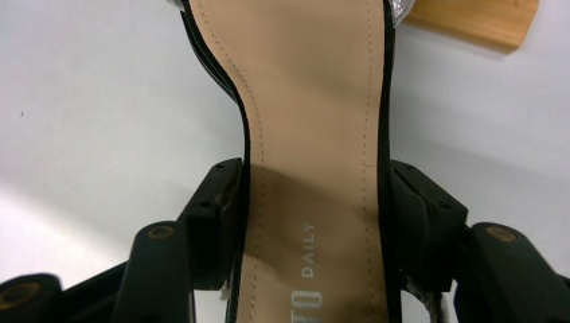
* **estimated depth of pixel (515,125) (inches):** 5
* **estimated depth of the tan insole @ (312,167) (inches):** 3
* **estimated depth of pixel (524,201) (inches):** 5
* **estimated depth of pixel (272,163) (inches):** 3
